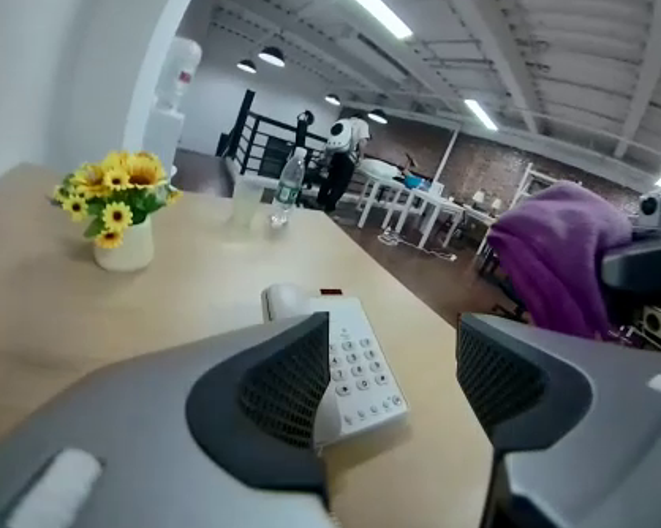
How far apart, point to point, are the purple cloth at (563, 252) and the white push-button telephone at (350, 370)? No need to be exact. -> 28 cm
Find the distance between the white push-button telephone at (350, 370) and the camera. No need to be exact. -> 31 cm
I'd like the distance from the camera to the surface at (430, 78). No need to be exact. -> 321 cm
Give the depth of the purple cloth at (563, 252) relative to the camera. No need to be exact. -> 10 cm
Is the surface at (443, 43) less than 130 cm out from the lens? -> no
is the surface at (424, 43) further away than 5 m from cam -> no
